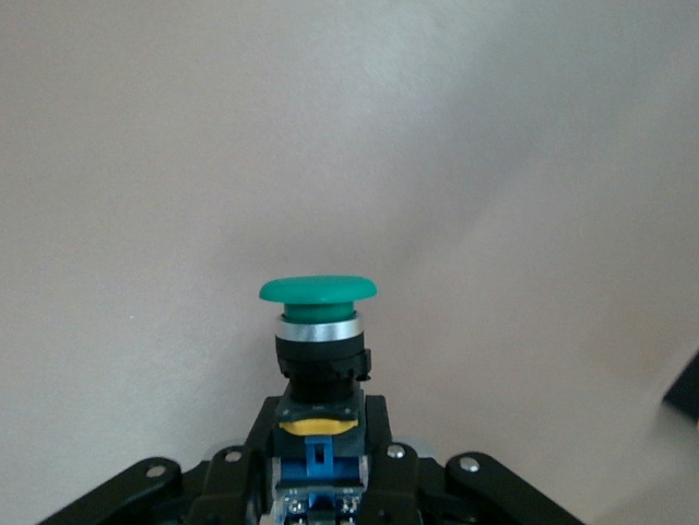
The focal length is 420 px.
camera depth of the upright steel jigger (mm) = no upright steel jigger in this image
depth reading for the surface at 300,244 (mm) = 283
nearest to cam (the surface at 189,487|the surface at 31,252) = surface at 189,487
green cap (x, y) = 318,290
